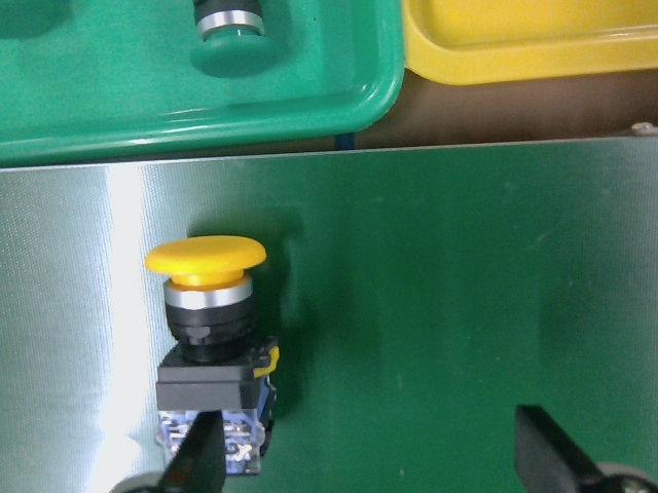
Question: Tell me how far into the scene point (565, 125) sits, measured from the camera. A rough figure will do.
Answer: 24 centimeters

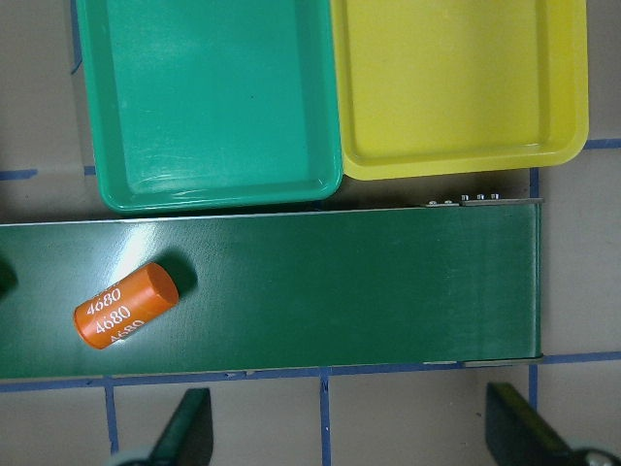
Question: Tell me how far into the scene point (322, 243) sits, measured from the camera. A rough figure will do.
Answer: 43 centimeters

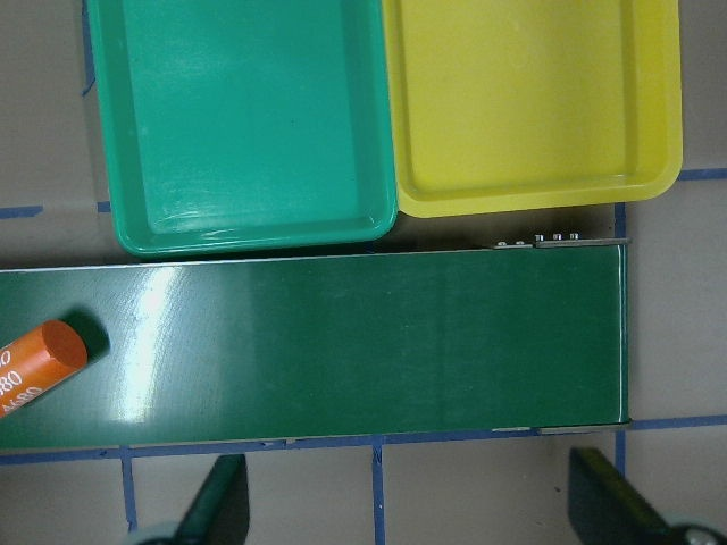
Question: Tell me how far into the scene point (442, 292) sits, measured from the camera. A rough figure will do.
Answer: 44 centimeters

